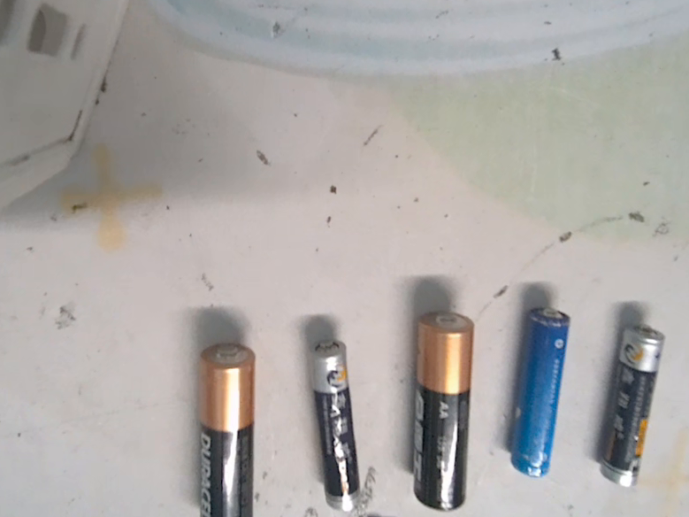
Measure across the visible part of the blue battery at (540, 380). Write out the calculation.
Actual size ≈ 4.5 cm
Opposite edges: (529, 475), (549, 308)
Size in the image = √((549 - 529)² + (475 - 308)²) = 168 px
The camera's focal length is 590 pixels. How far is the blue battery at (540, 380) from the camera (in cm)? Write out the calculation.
Distance from the camera = focal length × actual size / size in the image = 590 × 4.5 / 168 = 15.8 cm
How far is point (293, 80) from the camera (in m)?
0.145
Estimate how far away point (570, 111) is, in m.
0.156
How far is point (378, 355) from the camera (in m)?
0.161
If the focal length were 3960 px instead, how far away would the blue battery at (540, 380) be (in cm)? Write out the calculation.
Distance from the camera = focal length × actual size / size in the image = 3960 × 4.5 / 168 = 106.1 cm
